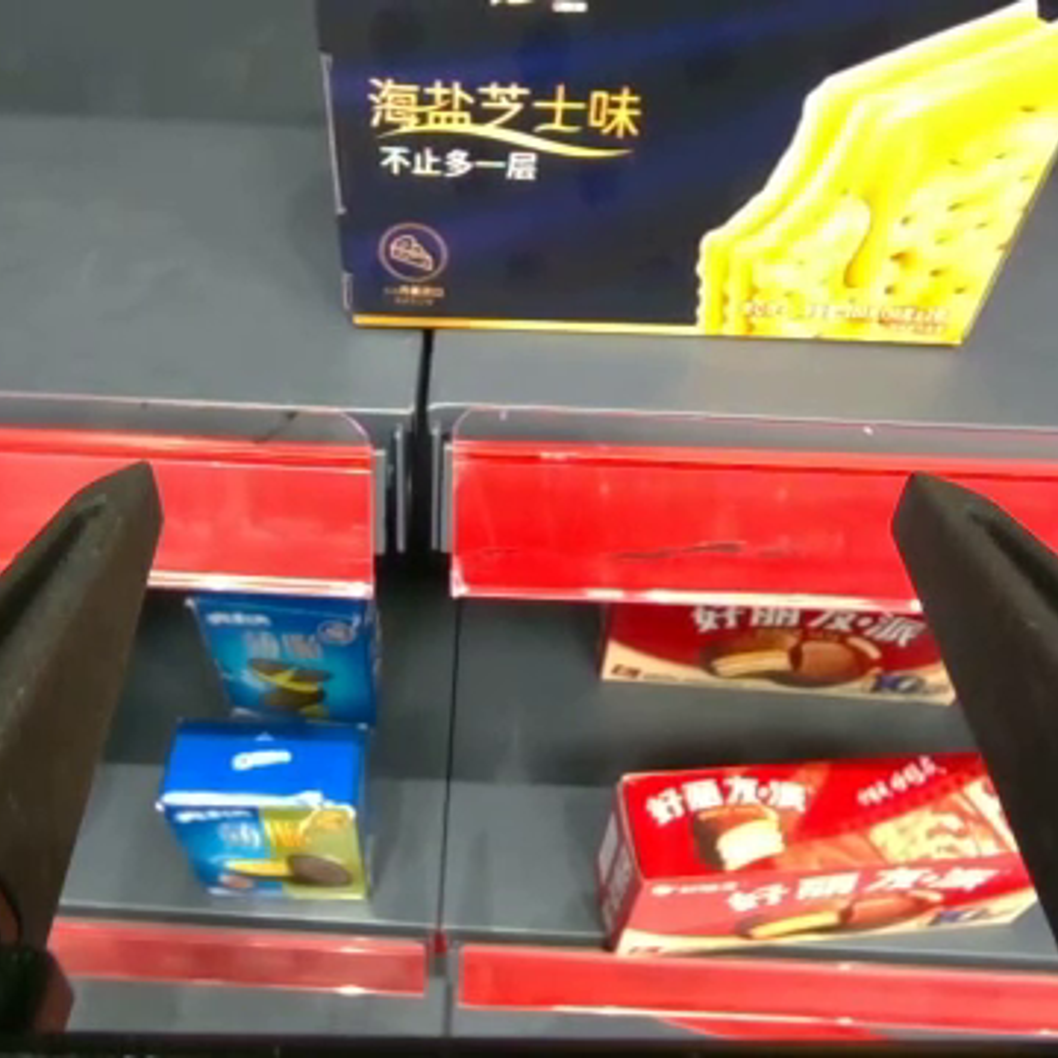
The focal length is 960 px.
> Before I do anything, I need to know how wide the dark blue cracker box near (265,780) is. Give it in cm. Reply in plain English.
It's about 9.9 cm across.
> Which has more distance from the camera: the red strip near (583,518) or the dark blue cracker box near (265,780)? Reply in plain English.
The dark blue cracker box is deeper.
